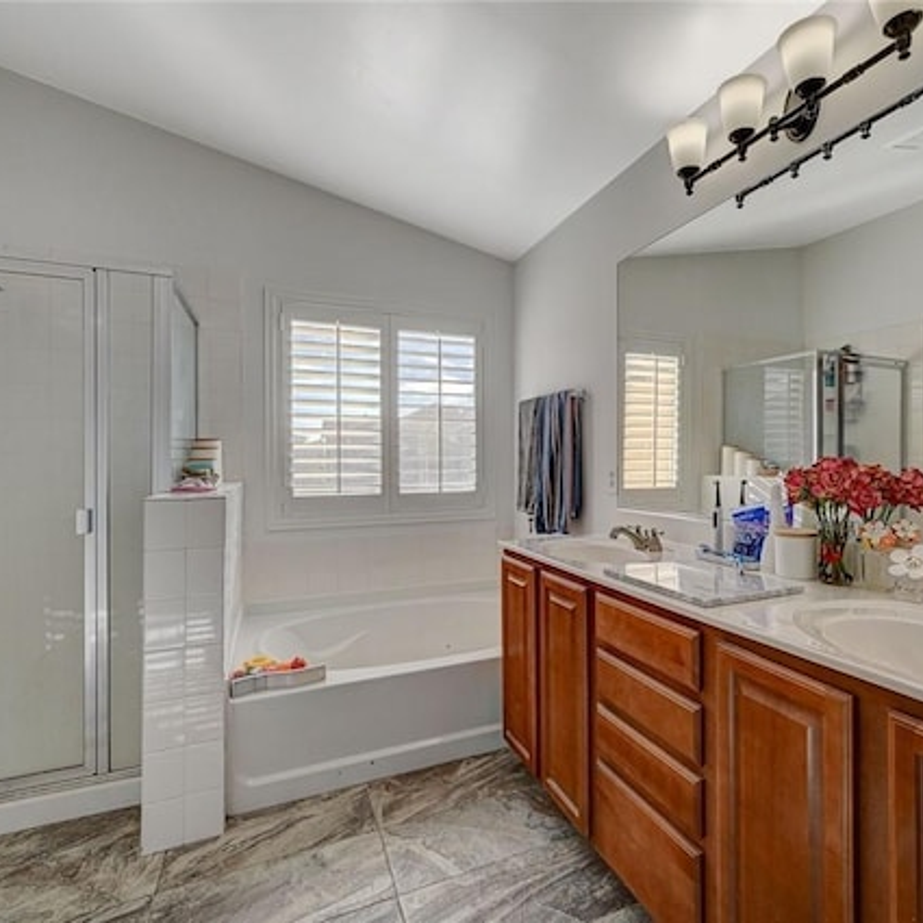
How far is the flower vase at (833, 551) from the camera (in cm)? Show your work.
Opposite edges: (835, 519), (837, 585)
Physical size: about 17.6 cm
Apparent size = sqrt((837 - 835)^2 + (585 - 519)^2) = 66 px
Focal length: about 570 px
Distance = focal length * physical size / apparent size = 570 * 17.6 / 66 = 152.0 cm
